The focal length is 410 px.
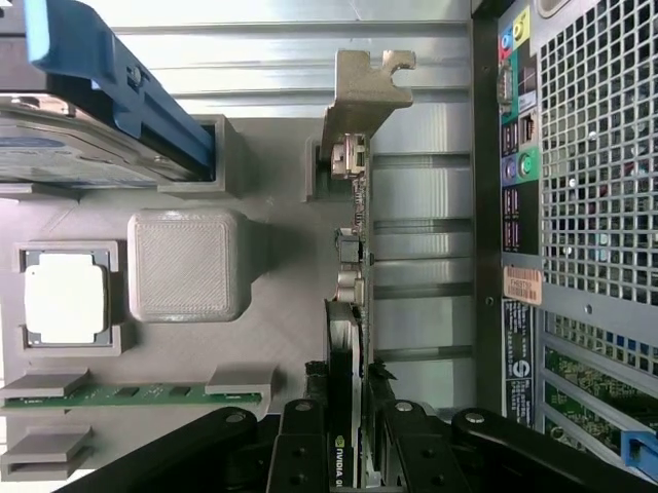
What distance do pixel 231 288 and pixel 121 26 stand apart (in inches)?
8.69

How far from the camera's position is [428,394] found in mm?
252

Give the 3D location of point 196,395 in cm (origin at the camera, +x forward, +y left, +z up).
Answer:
(22.2, 7.2, -8.0)

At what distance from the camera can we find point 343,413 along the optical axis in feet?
0.448

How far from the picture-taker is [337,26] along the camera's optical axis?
0.791 ft

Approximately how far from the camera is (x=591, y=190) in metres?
0.160

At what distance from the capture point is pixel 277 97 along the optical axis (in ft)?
0.794

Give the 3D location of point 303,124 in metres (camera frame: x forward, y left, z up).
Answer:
(0.238, 0.014, 0.075)

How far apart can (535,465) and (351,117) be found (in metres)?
0.101

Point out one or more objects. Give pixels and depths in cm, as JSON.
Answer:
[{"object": "pale metal bracket", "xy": [362, 92], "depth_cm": 10.9}]

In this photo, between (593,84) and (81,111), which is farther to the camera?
(593,84)

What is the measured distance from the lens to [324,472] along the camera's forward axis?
0.251ft

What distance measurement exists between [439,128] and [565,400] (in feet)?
0.557

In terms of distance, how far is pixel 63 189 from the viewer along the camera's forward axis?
22.1 centimetres

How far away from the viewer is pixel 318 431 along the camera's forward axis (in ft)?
0.301

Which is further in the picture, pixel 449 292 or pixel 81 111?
pixel 449 292

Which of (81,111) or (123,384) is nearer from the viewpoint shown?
(81,111)

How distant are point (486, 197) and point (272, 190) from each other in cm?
12.3
